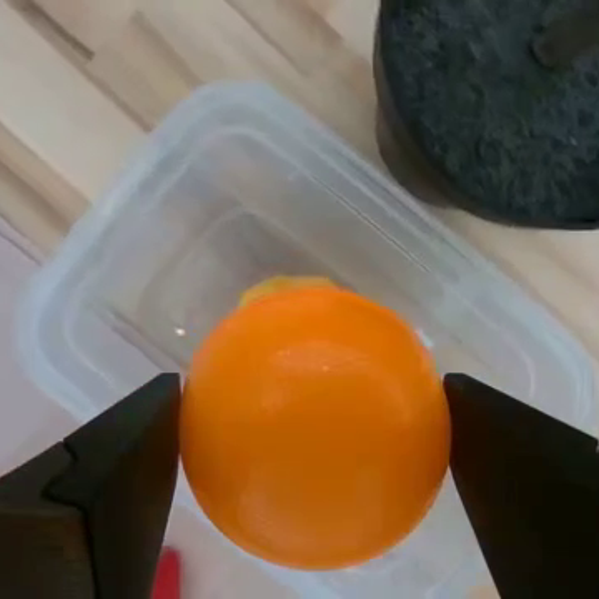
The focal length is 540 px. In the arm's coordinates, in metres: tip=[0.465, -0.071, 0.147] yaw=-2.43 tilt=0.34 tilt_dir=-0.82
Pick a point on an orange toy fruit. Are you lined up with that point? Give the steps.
Orange toy fruit: pixel (311, 421)
Where the gripper would land: (324, 395)
Offset right in the picture ~ -0.004 m
Offset up in the picture ~ 0.000 m
Picture right, in the arm's axes = (cos(yaw), sin(yaw)) = (cos(-2.43), sin(-2.43)) = (-0.757, -0.653)
Picture up, in the arm's axes = (-sin(yaw), cos(yaw)) = (0.653, -0.757)
Move = offset right * picture right + offset up * picture up = -0.004 * (-0.757, -0.653) + 0.000 * (0.653, -0.757) = (0.003, 0.003) m
Target = tip + move = (0.465, -0.071) + (0.003, 0.003) = (0.468, -0.068) m
Length of the move = sqrt(0.003**2 + 0.003**2) = 0.004 m
Lined up (within 0.02 m)? 0.004 < 0.02, so yes
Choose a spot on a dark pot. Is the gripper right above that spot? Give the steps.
Dark pot: pixel (561, 100)
Where the gripper would land: (324, 395)
Offset right in the picture ~ 0.086 m
Offset up in the picture ~ 0.086 m
Picture right, in the arm's axes = (cos(yaw), sin(yaw)) = (cos(-2.43), sin(-2.43)) = (-0.757, -0.653)
Picture up, in the arm's axes = (-sin(yaw), cos(yaw)) = (0.653, -0.757)
Move = offset right * picture right + offset up * picture up = 0.086 * (-0.757, -0.653) + 0.086 * (0.653, -0.757) = (-0.009, -0.121) m
Target = tip + move = (0.465, -0.071) + (-0.009, -0.121) = (0.456, -0.192) m
Length of the move = sqrt((-0.009)**2 + (-0.121)**2) = 0.121 m
Lined up (within 0.02 m)? 0.121 >= 0.02, so no
